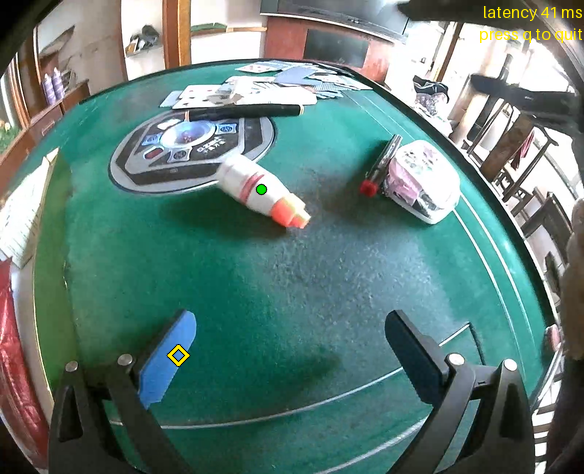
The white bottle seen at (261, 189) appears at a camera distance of 5.7 inches.
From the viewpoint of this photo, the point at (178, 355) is 3.4 inches away.
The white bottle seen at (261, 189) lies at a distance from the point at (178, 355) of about 4.4 inches.
